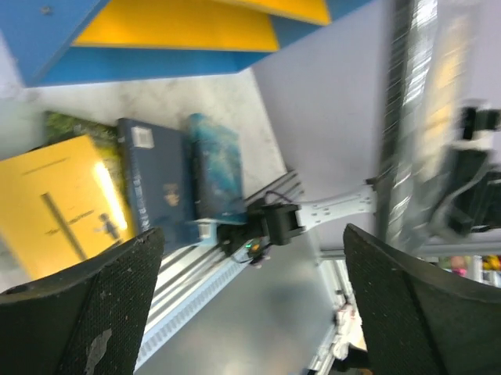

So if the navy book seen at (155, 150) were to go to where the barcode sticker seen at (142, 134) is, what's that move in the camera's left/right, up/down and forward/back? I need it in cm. 1.4 to the left / 2.2 up / 2.5 back
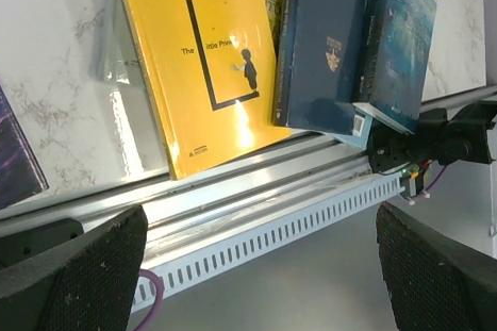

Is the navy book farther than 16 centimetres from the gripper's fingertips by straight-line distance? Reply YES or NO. YES
